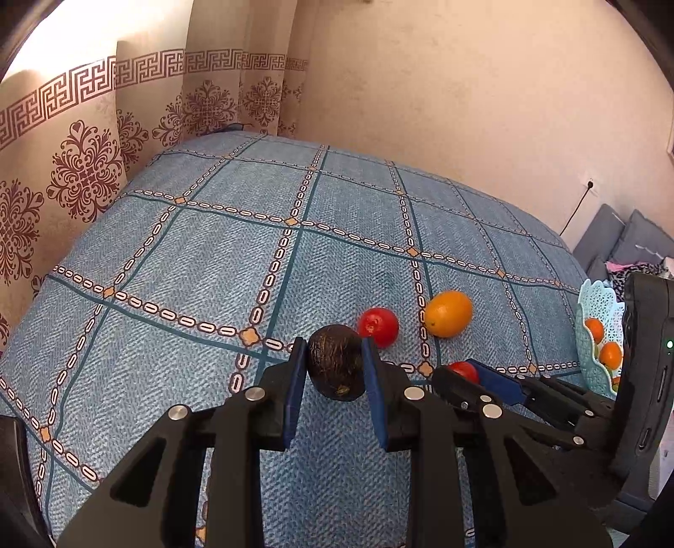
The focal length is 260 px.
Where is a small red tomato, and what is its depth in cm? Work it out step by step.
Location: (378, 324)
Opposite edges: (362, 314), (397, 337)
Apparent size = sqrt((397 - 362)^2 + (337 - 314)^2) = 42 px
Real size: about 2.9 cm
Depth = focal length * real size / apparent size = 260 * 2.9 / 42 = 18.0 cm
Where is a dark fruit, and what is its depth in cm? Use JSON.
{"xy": [335, 358], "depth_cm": 11.6}
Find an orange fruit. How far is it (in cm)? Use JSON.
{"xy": [450, 309], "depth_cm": 18.0}
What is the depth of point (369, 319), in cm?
16.9
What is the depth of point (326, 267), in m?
0.216
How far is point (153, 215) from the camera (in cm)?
21.1
